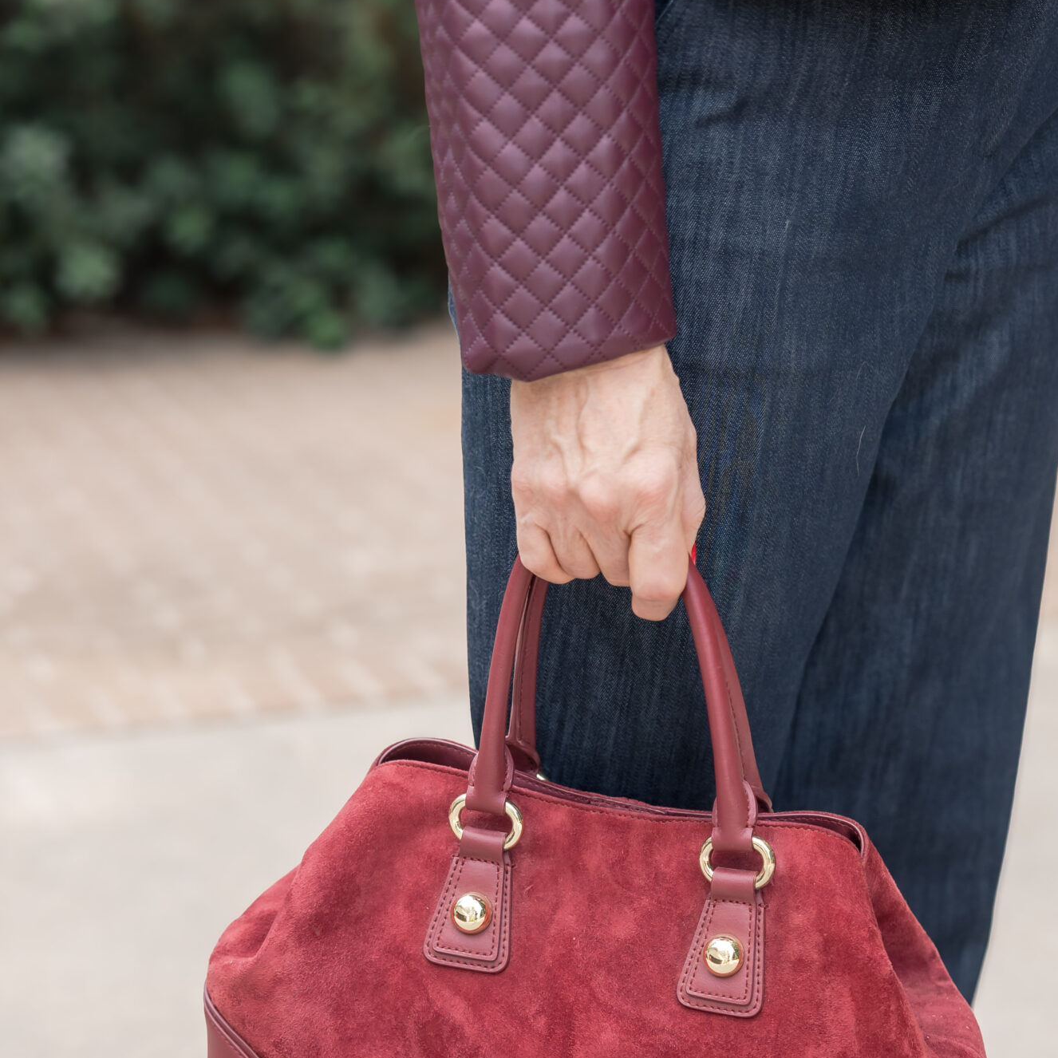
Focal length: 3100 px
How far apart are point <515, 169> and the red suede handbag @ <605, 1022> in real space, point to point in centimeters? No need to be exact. 35 centimeters
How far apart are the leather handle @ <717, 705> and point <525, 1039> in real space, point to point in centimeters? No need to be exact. 16 centimeters
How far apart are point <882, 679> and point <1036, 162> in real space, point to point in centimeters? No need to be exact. 25 centimeters
